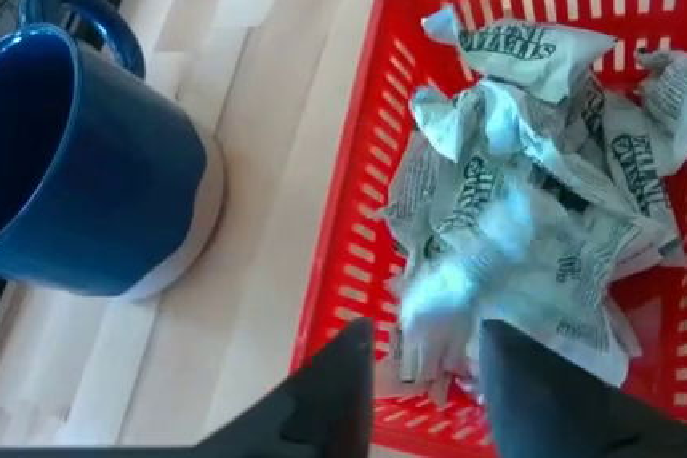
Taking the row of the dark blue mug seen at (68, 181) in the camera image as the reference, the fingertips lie below it.
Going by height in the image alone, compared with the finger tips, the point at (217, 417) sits lower.
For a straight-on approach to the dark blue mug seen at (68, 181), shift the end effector 5 in to the left and 1 in up.
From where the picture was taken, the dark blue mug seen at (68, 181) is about 7 in away.
